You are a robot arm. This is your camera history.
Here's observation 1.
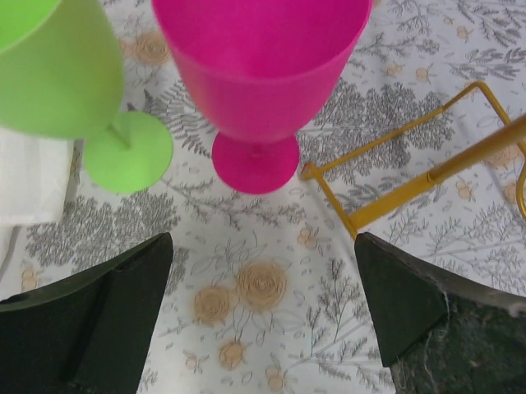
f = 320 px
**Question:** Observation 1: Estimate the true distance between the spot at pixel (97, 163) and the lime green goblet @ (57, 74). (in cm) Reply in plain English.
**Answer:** Close to 15.2 centimetres.

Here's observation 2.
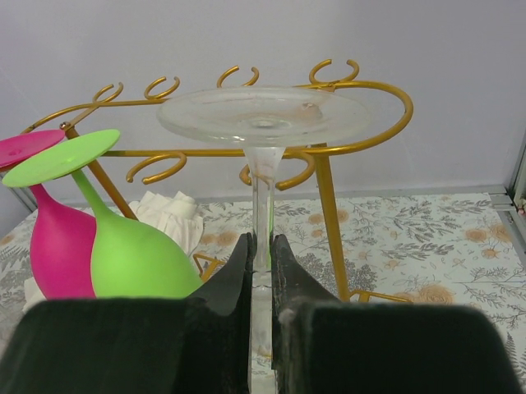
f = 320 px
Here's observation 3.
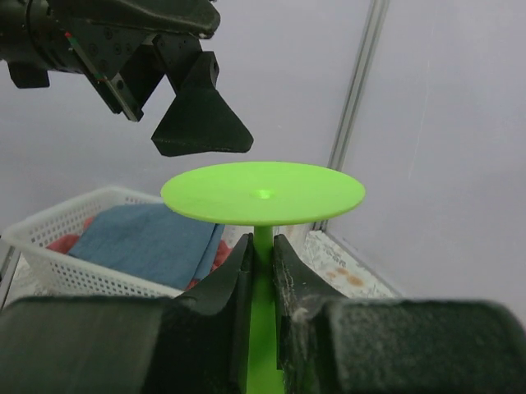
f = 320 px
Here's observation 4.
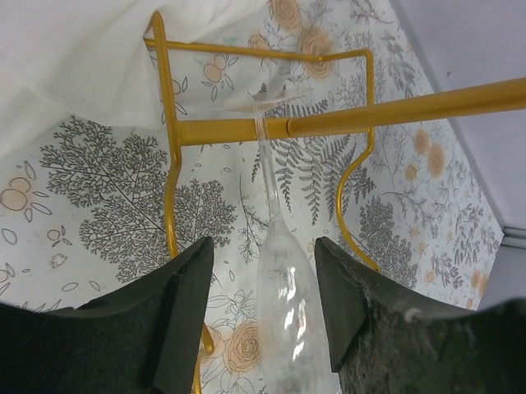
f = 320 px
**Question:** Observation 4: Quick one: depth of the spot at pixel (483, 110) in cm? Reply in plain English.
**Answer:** Its depth is about 11.5 centimetres.

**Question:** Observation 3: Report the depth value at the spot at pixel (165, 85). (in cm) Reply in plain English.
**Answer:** The depth is 63.8 centimetres.

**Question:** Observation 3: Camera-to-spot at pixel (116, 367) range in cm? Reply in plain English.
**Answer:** Maybe 3.0 centimetres.

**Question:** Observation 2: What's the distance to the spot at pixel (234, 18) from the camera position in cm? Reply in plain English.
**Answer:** The camera is 50.5 centimetres from the spot at pixel (234, 18).

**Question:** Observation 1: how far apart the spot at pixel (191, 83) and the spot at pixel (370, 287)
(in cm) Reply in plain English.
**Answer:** Roughly 11.0 centimetres in a straight line.

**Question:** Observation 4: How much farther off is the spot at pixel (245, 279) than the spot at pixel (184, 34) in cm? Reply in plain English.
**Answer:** The spot at pixel (245, 279) is farther by 6.5 centimetres.

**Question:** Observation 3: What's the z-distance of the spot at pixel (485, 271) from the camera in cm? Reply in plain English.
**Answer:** Maybe 56.6 centimetres.

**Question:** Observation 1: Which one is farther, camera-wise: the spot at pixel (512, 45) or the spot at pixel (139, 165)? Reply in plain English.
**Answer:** It would be the spot at pixel (512, 45).

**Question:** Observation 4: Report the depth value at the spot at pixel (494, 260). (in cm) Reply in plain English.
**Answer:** I'd estimate 51.7 centimetres.

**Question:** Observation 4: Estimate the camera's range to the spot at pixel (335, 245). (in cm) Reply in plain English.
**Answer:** The spot at pixel (335, 245) sits about 12.8 centimetres away.

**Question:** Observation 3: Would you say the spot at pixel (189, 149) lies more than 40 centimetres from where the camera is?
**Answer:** No.

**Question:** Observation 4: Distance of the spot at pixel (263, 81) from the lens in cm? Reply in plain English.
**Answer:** The spot at pixel (263, 81) sits about 23.2 centimetres away.

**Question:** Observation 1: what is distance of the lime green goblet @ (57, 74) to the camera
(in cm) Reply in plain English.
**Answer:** Roughly 12.8 centimetres from the viewpoint.

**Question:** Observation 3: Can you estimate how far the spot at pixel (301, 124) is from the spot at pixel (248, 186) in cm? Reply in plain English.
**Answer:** The distance is about 72.3 centimetres.

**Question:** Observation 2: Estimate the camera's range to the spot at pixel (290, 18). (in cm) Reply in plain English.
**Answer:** It's about 48.9 centimetres away.

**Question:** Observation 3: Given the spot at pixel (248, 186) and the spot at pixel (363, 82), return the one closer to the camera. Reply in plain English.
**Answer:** The spot at pixel (248, 186), by the look of it.

